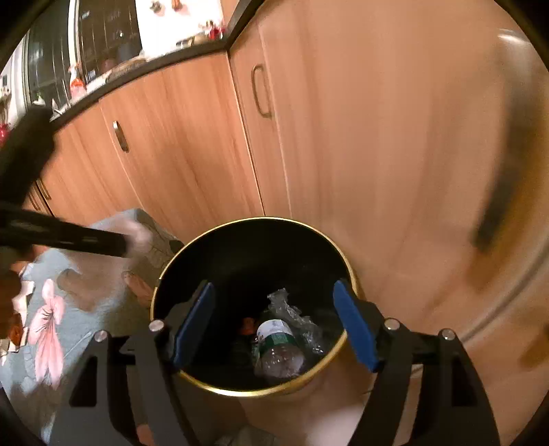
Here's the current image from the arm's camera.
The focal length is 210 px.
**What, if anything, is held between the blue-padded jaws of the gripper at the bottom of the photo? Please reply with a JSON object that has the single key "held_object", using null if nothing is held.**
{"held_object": null}

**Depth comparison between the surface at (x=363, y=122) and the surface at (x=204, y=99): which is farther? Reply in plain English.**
Between the surface at (x=363, y=122) and the surface at (x=204, y=99), the object deeper in the scene is the surface at (x=204, y=99).

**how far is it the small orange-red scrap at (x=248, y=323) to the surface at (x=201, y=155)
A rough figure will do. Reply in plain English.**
The segment joining the small orange-red scrap at (x=248, y=323) and the surface at (x=201, y=155) has a length of 20 inches.

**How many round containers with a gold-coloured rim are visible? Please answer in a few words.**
One container

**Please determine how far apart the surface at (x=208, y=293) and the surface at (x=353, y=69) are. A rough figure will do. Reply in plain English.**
A string stretched from the surface at (x=208, y=293) to the surface at (x=353, y=69) would measure 7 inches.

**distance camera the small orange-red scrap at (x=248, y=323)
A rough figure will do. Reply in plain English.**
As far as I can tell, the small orange-red scrap at (x=248, y=323) is 14 inches from the camera.

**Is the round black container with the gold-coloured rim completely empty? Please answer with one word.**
No

